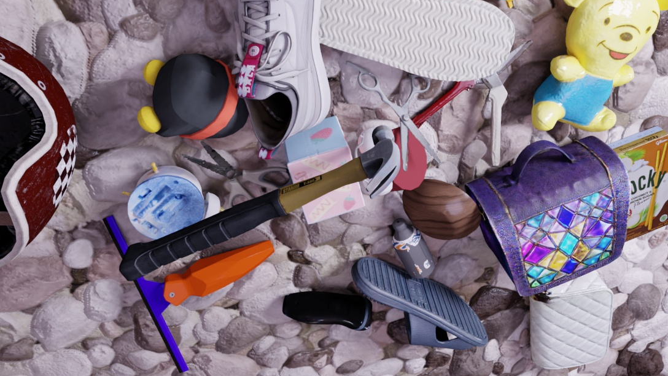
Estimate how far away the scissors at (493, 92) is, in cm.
76.8
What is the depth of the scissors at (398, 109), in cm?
71.3
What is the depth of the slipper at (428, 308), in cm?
89.2
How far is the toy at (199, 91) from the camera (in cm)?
64.7
